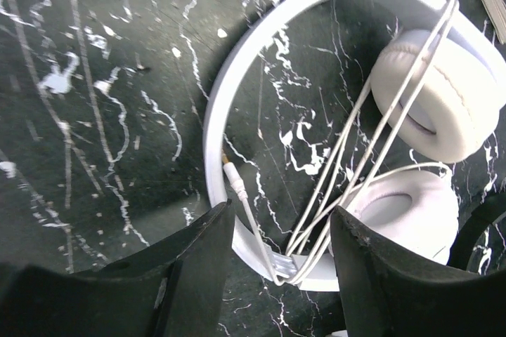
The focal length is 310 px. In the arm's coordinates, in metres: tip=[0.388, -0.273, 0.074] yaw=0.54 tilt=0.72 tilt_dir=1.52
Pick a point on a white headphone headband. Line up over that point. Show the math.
White headphone headband: at (260, 34)
Spot straight below the gripper: (244, 176)
Error right in the image ≈ 0.001 m
Error up in the image ≈ 0.081 m
Image right, in the arm's axes = (cos(yaw), sin(yaw)) = (cos(0.54), sin(0.54)) = (0.858, 0.514)
Image up, in the arm's axes = (-sin(yaw), cos(yaw)) = (-0.514, 0.858)
Move = error right * image right + error up * image up = 0.001 * (0.858, 0.514) + 0.081 * (-0.514, 0.858) = (-0.041, 0.070) m
New position = tip + move = (0.388, -0.273) + (-0.041, 0.070) = (0.347, -0.203) m
Distance to move = sqrt((-0.041)^2 + 0.070^2) = 0.081 m
Lined up already (within 0.02 m)? 0.081 >= 0.02, so no
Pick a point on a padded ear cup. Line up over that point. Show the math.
Padded ear cup: at (407, 207)
Spot straight below the gripper: (244, 176)
Error right in the image ≈ 0.088 m
Error up in the image ≈ -0.017 m
Image right, in the arm's axes = (cos(yaw), sin(yaw)) = (cos(0.54), sin(0.54)) = (0.858, 0.514)
Image up, in the arm's axes = (-sin(yaw), cos(yaw)) = (-0.514, 0.858)
Move = error right * image right + error up * image up = 0.088 * (0.858, 0.514) + (-0.017) * (-0.514, 0.858) = (0.084, 0.031) m
New position = tip + move = (0.388, -0.273) + (0.084, 0.031) = (0.472, -0.242) m
Distance to move = sqrt(0.084^2 + 0.031^2) = 0.090 m
Lined up already (within 0.02 m)? 0.090 >= 0.02, so no
